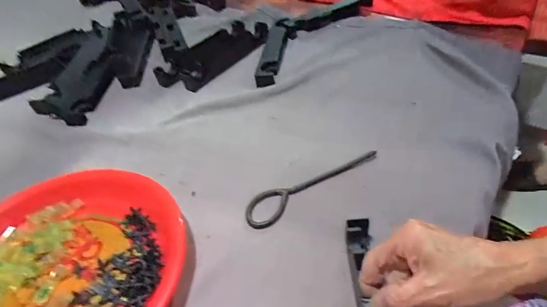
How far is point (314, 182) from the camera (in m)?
0.43
